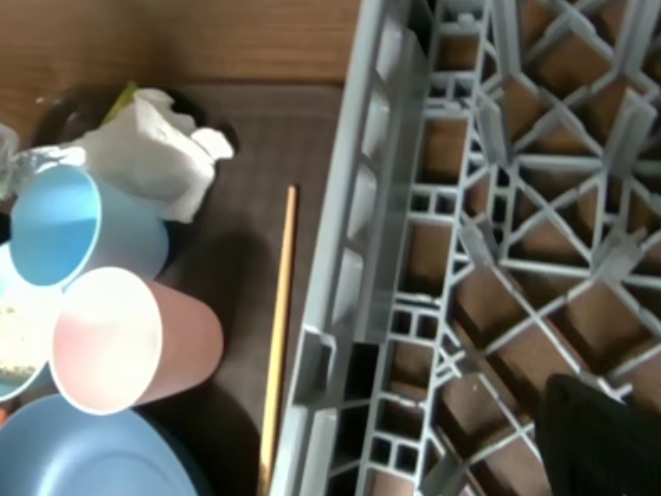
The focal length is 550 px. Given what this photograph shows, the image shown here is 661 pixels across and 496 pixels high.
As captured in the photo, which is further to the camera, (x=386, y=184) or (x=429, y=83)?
(x=429, y=83)

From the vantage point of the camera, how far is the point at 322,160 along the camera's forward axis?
346mm

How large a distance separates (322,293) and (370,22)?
0.122 m

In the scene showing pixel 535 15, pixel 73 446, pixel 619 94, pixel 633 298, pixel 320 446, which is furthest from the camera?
pixel 73 446

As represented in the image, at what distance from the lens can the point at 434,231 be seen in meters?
0.310

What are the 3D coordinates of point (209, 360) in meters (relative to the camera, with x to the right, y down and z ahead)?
(-0.073, 0.068, 0.325)

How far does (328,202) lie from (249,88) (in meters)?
0.177

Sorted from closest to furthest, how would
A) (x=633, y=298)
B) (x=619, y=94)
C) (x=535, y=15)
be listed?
(x=633, y=298)
(x=619, y=94)
(x=535, y=15)

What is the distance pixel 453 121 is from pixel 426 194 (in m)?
0.045

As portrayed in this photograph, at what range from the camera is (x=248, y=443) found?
0.327 m

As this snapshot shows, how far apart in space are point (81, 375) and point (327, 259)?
6.30 inches

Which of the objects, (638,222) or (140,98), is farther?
(140,98)

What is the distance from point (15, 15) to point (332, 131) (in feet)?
1.222

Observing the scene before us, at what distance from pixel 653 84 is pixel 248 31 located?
10.01 inches

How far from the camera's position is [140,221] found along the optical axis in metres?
0.333

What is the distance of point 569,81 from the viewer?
30.2 cm

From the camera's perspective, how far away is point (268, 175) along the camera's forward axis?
35.8 centimetres

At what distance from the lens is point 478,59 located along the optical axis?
30.9 cm

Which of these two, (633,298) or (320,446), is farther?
(633,298)

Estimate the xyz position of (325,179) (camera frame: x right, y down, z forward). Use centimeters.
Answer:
(-0.4, -4.3, 34.3)

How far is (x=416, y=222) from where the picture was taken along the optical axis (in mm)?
313

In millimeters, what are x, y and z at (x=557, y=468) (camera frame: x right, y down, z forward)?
(35, 34, 92)

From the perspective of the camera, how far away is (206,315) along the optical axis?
33.0cm
